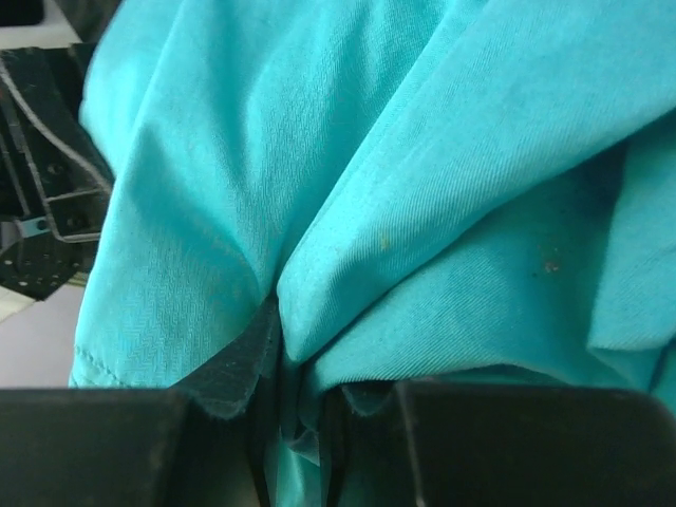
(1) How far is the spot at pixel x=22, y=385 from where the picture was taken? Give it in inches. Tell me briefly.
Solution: In camera coordinates, the spot at pixel x=22, y=385 has a depth of 32.3 inches.
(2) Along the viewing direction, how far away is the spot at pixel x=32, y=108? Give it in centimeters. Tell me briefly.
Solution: The camera is separated from the spot at pixel x=32, y=108 by 21.4 centimeters.
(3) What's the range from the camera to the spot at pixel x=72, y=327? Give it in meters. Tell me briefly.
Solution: In this image, the depth of the spot at pixel x=72, y=327 is roughly 0.823 meters.
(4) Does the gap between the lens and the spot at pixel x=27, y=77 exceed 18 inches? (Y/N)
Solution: N
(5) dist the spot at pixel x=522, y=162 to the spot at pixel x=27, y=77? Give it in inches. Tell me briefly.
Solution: The spot at pixel x=522, y=162 and the spot at pixel x=27, y=77 are 9.2 inches apart.
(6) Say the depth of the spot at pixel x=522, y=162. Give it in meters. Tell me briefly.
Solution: Seen from the camera, the spot at pixel x=522, y=162 lies at a depth of 0.106 meters.
